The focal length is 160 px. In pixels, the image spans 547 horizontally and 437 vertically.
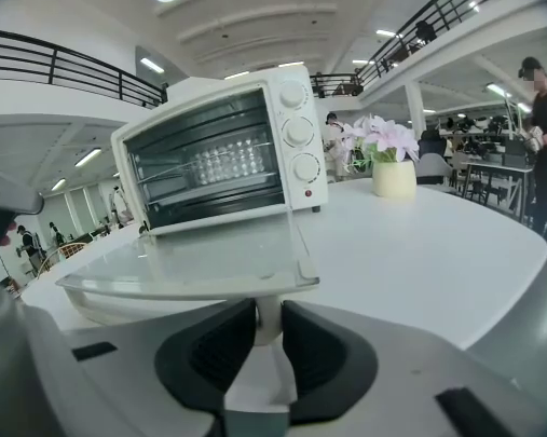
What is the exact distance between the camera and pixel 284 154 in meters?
0.27

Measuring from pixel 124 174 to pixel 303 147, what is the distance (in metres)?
0.38

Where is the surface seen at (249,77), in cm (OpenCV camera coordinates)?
(-3.8, -24.1, 22.2)

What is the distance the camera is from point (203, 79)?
3221mm

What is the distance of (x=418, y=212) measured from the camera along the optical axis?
226 millimetres

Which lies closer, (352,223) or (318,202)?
(352,223)

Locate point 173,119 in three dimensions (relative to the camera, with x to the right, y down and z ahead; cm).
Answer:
(-19.8, -19.8, 25.9)

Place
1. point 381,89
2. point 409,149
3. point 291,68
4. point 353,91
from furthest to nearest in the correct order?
1. point 353,91
2. point 381,89
3. point 409,149
4. point 291,68

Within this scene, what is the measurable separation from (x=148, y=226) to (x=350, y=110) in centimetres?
656.0

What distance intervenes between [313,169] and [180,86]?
17.289ft

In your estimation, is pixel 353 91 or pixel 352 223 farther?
pixel 353 91

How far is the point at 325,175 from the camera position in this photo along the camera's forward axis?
0.27 metres

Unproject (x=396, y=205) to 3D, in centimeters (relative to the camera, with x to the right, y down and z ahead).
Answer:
(24.2, -2.5, 27.6)

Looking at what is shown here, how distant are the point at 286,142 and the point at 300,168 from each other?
1.97 inches

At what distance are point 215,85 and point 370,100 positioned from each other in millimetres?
6091

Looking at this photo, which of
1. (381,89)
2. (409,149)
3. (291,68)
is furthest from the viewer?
(381,89)

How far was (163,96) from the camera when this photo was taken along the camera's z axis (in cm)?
334.7

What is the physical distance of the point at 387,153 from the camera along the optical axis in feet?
1.01

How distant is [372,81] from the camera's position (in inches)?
153.45

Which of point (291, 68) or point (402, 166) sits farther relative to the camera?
point (402, 166)

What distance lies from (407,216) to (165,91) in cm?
575.0

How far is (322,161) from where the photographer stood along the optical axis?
0.27 metres

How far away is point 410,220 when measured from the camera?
0.675 feet
